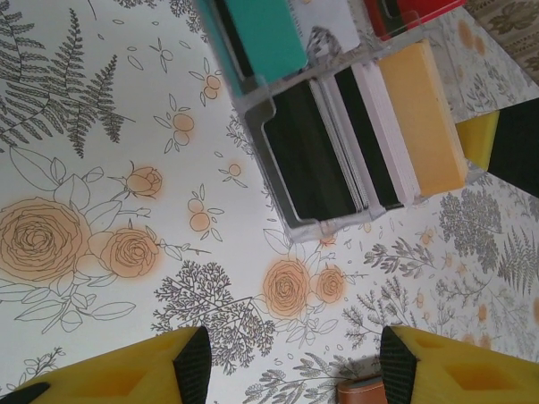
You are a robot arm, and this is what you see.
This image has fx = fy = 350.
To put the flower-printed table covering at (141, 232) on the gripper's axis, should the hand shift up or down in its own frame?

Down.

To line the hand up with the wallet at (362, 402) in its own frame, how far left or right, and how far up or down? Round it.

5 cm to the right and 16 cm down.

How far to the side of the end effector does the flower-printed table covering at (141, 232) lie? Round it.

8 cm to the left.

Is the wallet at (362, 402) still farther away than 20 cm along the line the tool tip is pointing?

No.

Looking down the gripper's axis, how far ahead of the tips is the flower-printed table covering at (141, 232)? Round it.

10 cm.

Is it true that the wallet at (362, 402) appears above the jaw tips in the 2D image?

No.

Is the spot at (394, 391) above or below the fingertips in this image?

Below.

